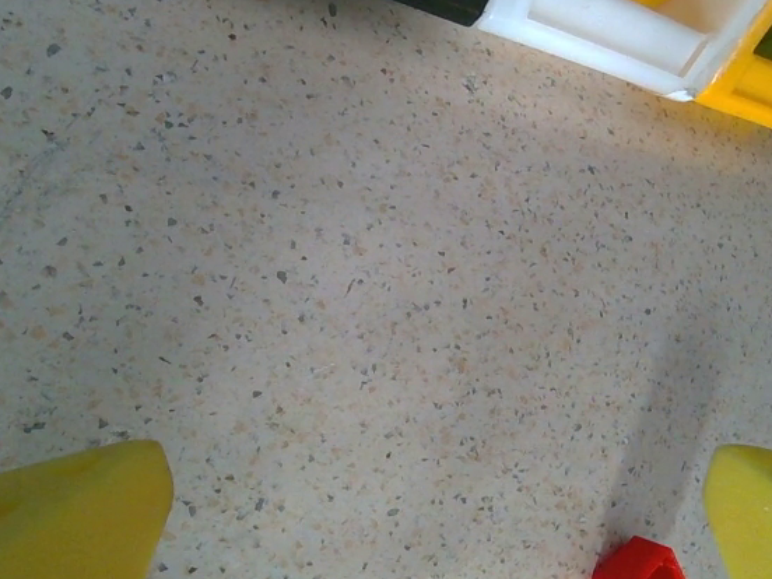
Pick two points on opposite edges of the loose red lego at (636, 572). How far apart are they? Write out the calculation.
Real size ≈ 3.6 cm
Endpoints: (593, 572), (683, 572)
Size in the image = 683 - 593 = 90 px
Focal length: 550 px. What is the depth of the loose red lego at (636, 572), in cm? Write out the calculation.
Distance = focal length · real size / size in the image = 550 · 3.6 / 90 = 22.0 cm
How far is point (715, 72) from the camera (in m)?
0.248
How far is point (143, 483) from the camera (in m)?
0.087
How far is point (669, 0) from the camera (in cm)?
25.8
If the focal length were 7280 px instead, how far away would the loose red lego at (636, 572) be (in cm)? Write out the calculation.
Distance = focal length · real size / size in the image = 7280 · 3.6 / 90 = 291.2 cm
